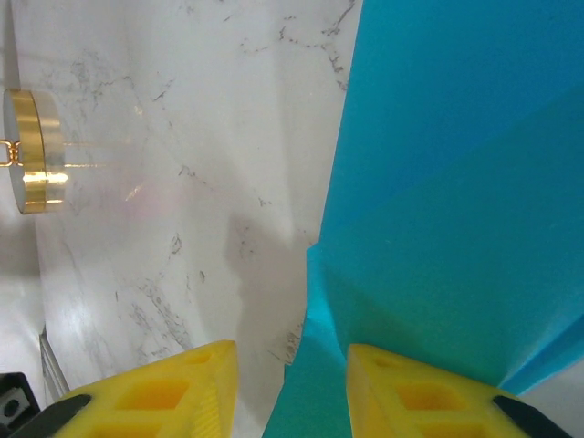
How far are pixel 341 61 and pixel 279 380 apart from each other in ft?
0.34

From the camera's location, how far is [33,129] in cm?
40.1

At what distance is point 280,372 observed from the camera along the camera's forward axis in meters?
0.12

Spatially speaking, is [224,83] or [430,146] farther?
[224,83]

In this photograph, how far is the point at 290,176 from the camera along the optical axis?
0.357ft

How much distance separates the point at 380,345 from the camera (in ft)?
0.28

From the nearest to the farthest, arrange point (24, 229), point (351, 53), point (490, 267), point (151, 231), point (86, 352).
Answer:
point (490, 267), point (351, 53), point (151, 231), point (86, 352), point (24, 229)

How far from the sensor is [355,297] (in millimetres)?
87

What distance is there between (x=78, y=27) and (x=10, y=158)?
11.45 inches

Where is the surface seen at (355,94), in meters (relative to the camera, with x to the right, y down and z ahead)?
(0.015, -0.030, 0.083)

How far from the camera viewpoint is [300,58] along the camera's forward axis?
0.329 feet

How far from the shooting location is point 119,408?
0.06m

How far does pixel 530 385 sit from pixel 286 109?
8.8 centimetres

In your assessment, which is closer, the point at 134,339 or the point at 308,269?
the point at 308,269

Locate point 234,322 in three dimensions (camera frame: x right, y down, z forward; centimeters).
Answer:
(-2.3, 4.0, 14.2)

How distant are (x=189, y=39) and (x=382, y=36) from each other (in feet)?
0.32

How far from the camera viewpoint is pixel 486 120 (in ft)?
0.20
